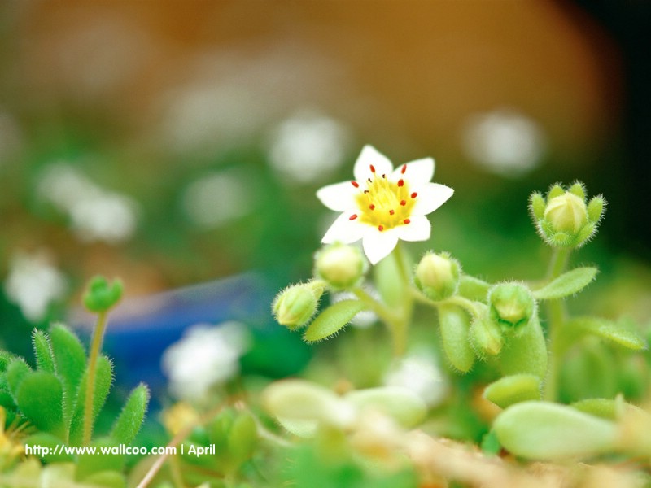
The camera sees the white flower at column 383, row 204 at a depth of 9.1 cm.
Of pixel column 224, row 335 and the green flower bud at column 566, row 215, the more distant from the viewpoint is pixel column 224, row 335.
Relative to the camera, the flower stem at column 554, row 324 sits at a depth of 8.9 cm.
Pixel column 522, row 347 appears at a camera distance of 8.2 cm.
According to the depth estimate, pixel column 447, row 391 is 9.7 cm from the camera.
